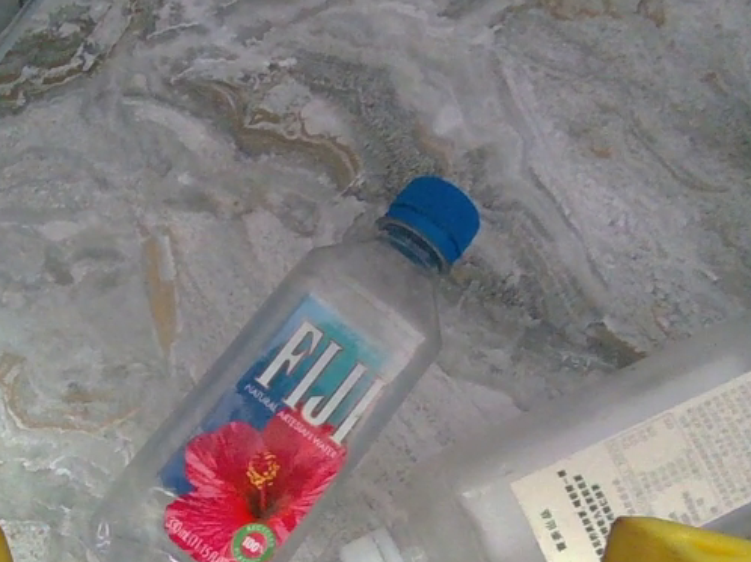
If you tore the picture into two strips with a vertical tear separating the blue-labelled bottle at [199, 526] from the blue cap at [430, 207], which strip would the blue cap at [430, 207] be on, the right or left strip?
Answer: Right.
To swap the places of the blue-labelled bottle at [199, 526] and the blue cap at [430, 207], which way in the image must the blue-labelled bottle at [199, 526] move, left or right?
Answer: Right.
